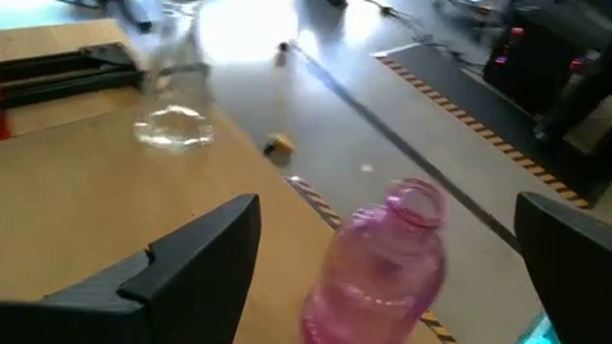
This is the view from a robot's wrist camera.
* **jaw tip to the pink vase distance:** 113mm.
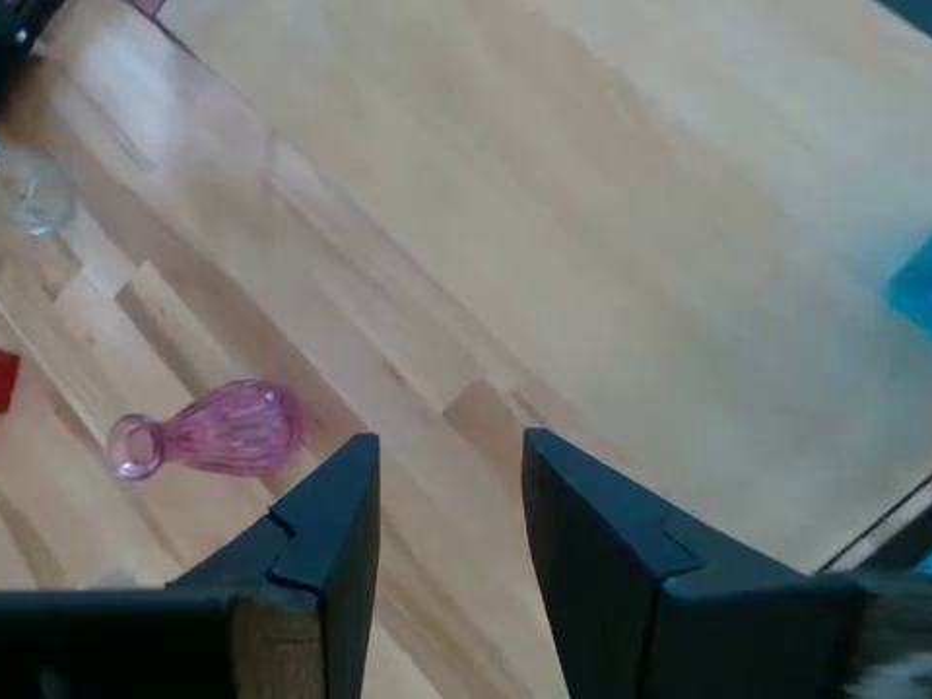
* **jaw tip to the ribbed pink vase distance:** 300mm.
